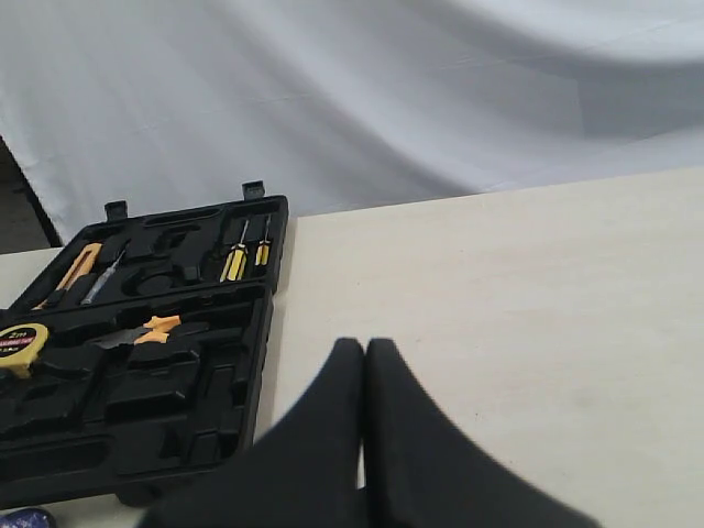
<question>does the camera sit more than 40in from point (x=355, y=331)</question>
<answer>Nope</answer>
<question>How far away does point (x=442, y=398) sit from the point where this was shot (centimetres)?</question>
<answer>About 39.1cm</answer>
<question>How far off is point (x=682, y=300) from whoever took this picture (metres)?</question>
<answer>About 0.443m</answer>
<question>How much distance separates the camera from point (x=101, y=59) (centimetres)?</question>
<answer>About 108.9cm</answer>
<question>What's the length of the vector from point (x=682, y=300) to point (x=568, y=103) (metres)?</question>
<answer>About 0.624m</answer>
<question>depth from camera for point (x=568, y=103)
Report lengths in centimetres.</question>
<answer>About 97.9cm</answer>
